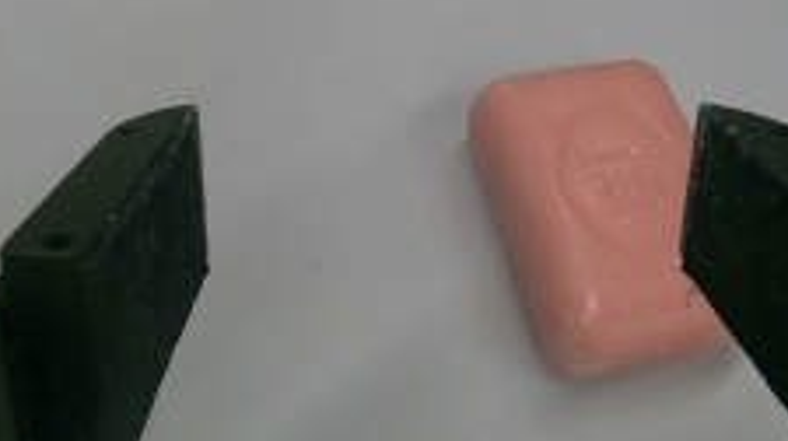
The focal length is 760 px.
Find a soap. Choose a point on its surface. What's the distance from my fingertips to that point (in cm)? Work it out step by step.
Where the fingertips would meet: pixel (429, 162), depth ≈ 11.4 cm
Soap: pixel (593, 208), depth ≈ 17.9 cm
Forward = object depth - fingertip depth = 17.9 - 11.4 = 6.5 cm
Right of the fingertips ≈ 4.4 cm
Down from the fingertips ≈ 1.5 cm
Total distance = √(forward² + right² + down²) = √(6.5² + 4.4² + 1.5²) = 8.0 cm
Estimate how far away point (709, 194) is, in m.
0.10
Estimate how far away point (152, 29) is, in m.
0.24
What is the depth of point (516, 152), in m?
0.19
